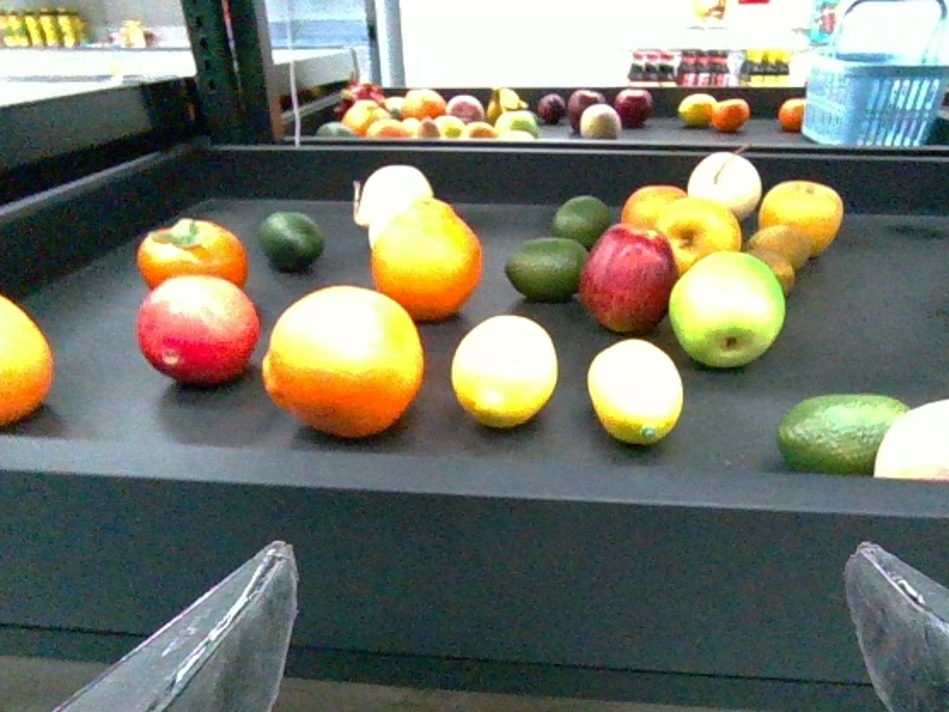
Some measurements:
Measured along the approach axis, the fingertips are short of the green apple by 394 mm.
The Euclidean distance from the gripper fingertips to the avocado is 323 mm.
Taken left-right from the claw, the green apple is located 147 mm to the right.
